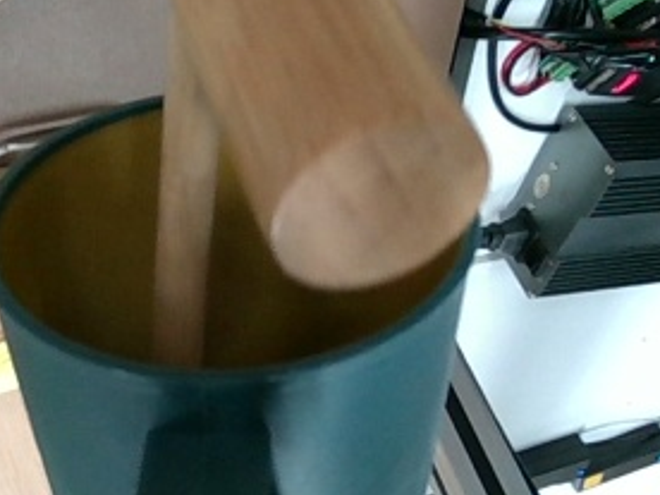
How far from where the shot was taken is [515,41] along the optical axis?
0.52 metres

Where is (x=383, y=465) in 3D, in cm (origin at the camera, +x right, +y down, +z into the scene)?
(0.8, 3.3, 13.9)

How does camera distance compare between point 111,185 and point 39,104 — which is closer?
point 111,185

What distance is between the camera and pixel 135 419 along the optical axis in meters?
0.12

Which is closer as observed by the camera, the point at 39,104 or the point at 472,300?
the point at 39,104

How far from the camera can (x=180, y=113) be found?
4.89 inches

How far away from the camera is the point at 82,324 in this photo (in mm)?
178

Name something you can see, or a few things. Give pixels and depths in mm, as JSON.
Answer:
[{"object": "rack", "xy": [288, 92], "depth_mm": 93}, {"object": "cup", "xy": [218, 390], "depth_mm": 118}]

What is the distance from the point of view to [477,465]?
50.9 cm

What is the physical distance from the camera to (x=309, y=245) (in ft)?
0.31

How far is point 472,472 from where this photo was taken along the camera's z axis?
1.661 feet

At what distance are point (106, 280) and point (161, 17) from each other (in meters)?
0.26

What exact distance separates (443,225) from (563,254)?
509 mm

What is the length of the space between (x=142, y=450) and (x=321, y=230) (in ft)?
0.17

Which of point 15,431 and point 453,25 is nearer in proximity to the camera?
point 453,25

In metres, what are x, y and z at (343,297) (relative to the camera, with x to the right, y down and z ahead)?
(0.002, 0.011, 0.193)

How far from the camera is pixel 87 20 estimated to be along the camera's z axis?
40.4cm

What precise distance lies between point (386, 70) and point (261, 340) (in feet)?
0.40
